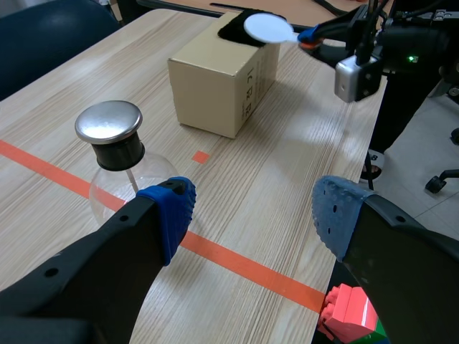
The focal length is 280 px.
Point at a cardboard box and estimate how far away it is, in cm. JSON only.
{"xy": [220, 78], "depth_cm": 34.5}
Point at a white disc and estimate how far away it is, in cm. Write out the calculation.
Location: (267, 28)
Opposite edges: (244, 27), (292, 27)
Size in pixels = 292 − 244 = 48 px
True size ≈ 7.0 cm
Depth = focal length × true size ÷ size in pixels = 280 × 7.0 ÷ 48 = 40.8 cm
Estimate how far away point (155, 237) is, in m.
0.107
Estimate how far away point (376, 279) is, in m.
0.098
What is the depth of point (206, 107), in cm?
39.1
